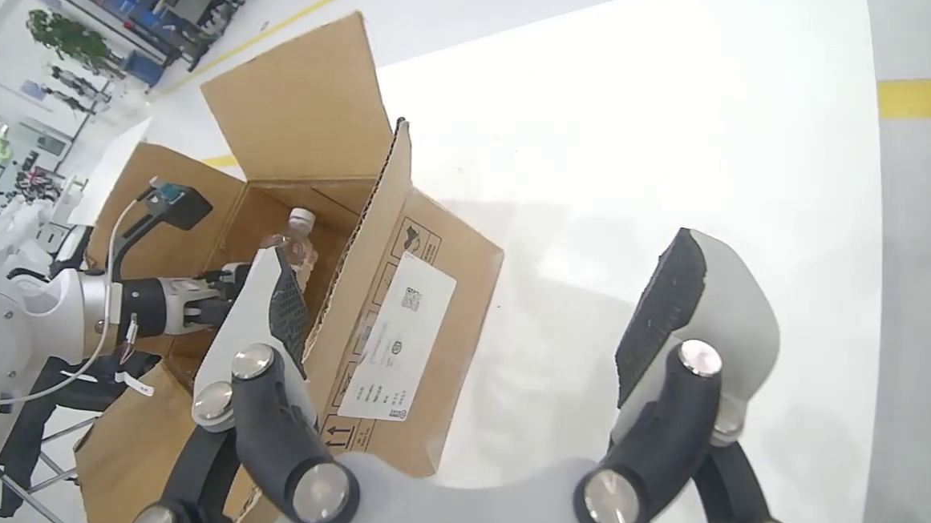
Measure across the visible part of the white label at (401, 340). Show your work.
Physical span ~ 12.3 cm
Endpoints: (370, 418), (431, 266)
Span in pixels = sqrt((431 - 370)**2 + (418 - 266)**2) = 164 px
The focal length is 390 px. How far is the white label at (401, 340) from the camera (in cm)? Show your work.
Distance from the camera = focal length * physical span / span in pixels = 390 * 12.3 / 164 = 29.2 cm
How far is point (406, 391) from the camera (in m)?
0.309
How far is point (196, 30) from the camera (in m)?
3.968
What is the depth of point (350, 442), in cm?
27.2
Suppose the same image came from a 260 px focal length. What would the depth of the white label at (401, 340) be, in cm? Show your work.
Distance from the camera = focal length * physical span / span in pixels = 260 * 12.3 / 164 = 19.5 cm
